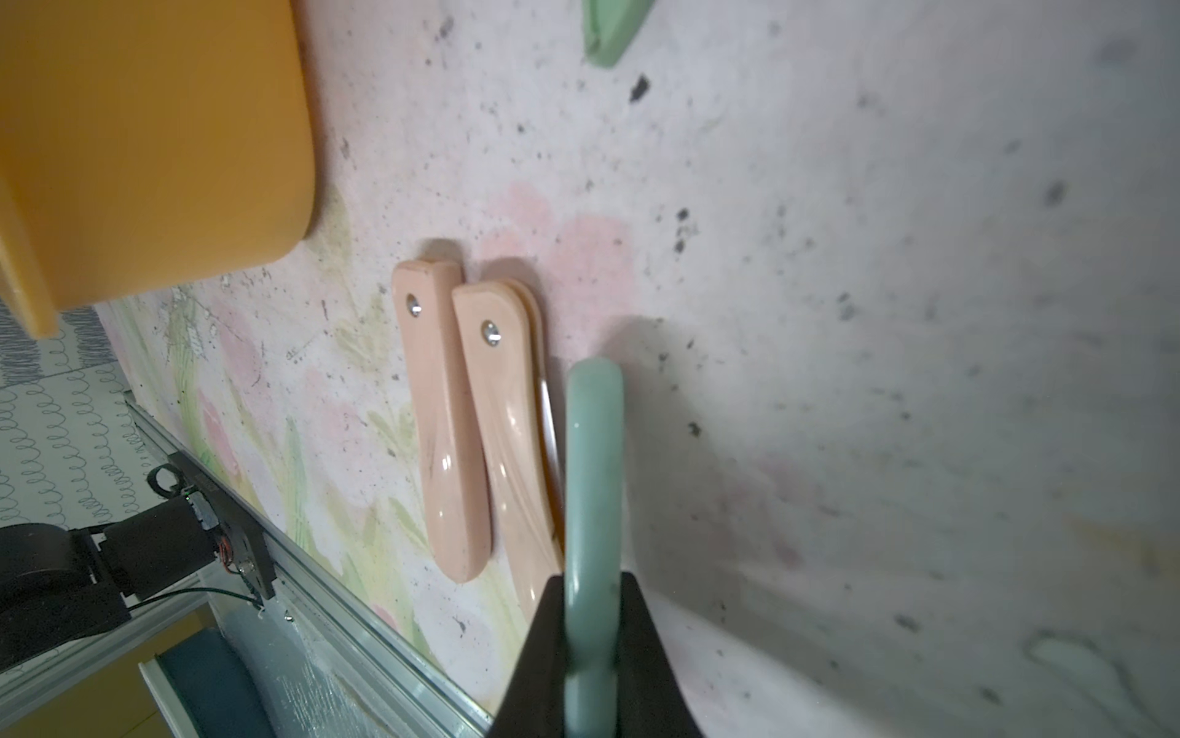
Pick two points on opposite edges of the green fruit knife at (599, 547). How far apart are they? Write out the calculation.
Physical size ≈ 1.1 cm
Endpoints: (565, 547), (621, 548)
Size in the image = √((621 - 565)² + (548 - 547)²) = 56 px
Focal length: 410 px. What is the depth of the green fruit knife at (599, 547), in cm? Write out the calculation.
Distance = focal length · physical size / size in the image = 410 · 1.1 / 56 = 8.1 cm
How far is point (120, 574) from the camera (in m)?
0.314
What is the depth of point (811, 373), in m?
0.067
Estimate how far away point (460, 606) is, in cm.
16.7
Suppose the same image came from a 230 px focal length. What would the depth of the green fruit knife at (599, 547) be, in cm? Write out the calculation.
Distance = focal length · physical size / size in the image = 230 · 1.1 / 56 = 4.5 cm
